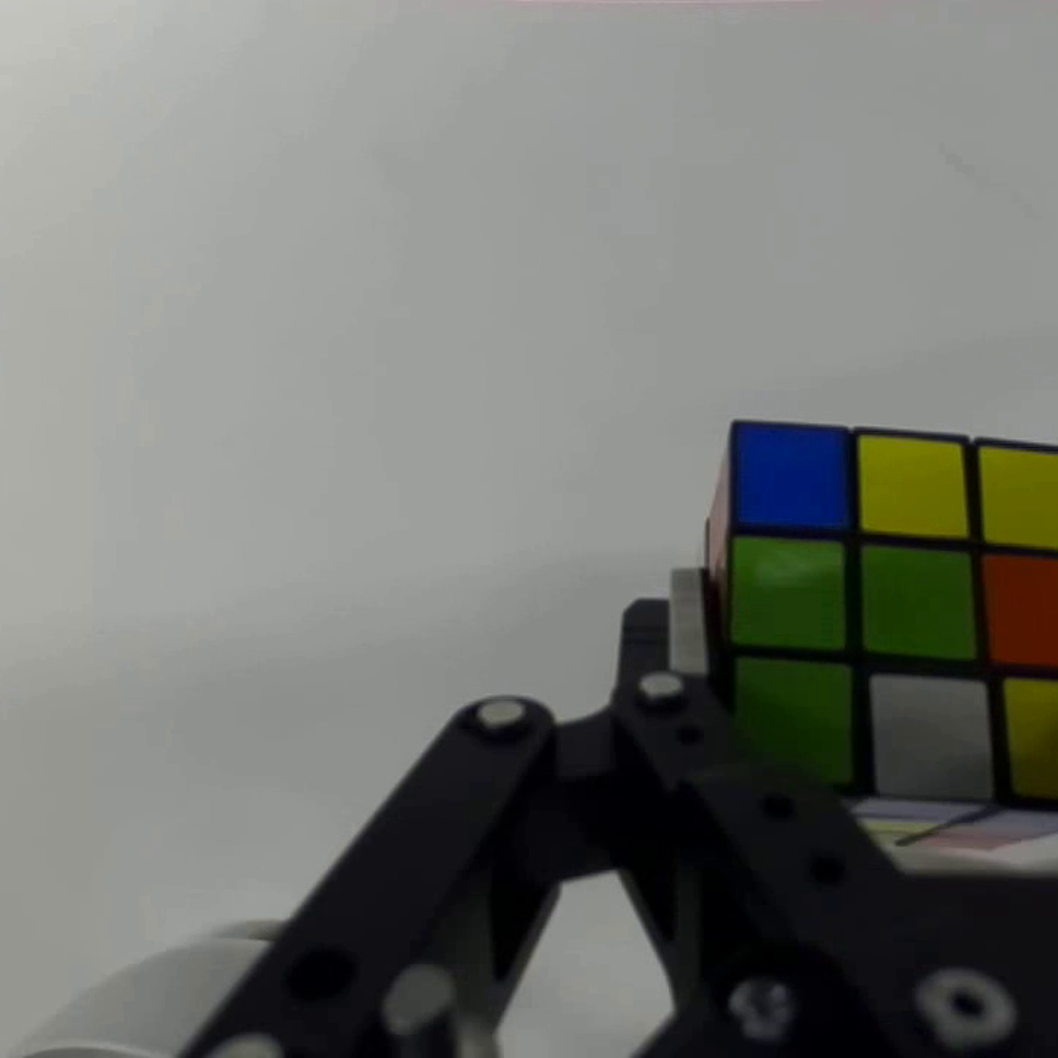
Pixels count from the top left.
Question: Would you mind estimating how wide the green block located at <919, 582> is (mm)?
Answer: 17 millimetres, roughly.

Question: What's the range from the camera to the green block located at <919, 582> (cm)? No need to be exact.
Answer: That's 15 centimetres.

